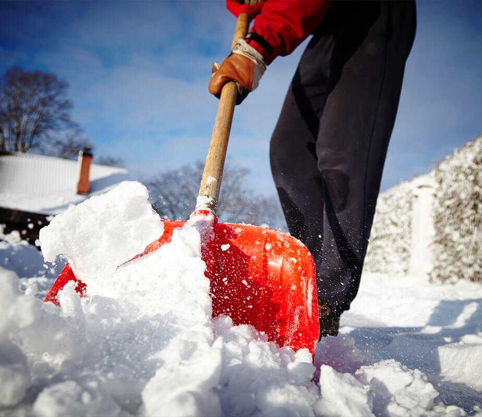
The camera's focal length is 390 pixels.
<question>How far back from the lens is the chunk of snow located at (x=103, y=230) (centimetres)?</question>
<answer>78.3 cm</answer>
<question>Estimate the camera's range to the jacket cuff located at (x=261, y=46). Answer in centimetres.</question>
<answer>112.2 cm</answer>
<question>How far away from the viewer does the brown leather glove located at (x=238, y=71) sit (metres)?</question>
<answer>1.114 m</answer>
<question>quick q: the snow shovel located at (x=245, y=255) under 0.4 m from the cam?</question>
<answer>no</answer>
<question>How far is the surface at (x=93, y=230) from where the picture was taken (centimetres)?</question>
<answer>78.1 cm</answer>
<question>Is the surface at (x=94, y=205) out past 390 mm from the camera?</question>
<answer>yes</answer>
